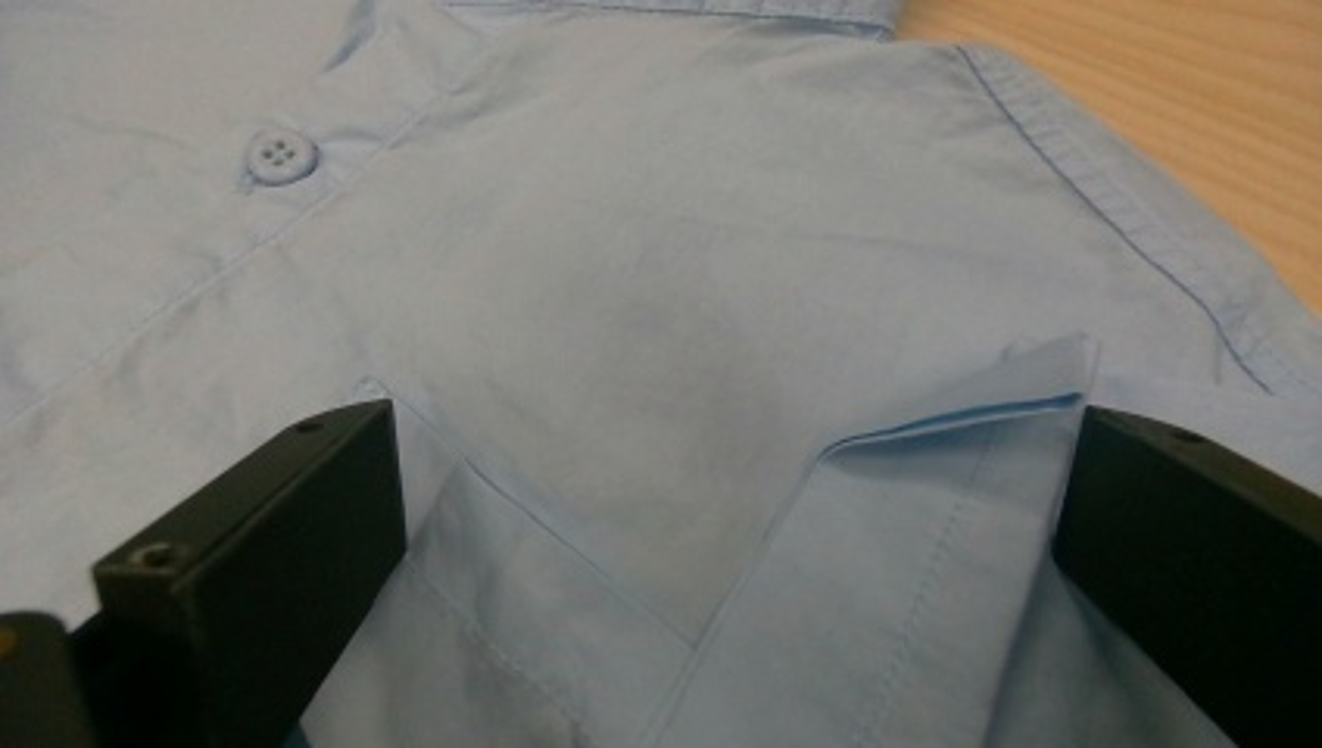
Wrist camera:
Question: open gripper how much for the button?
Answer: 1.2 centimeters

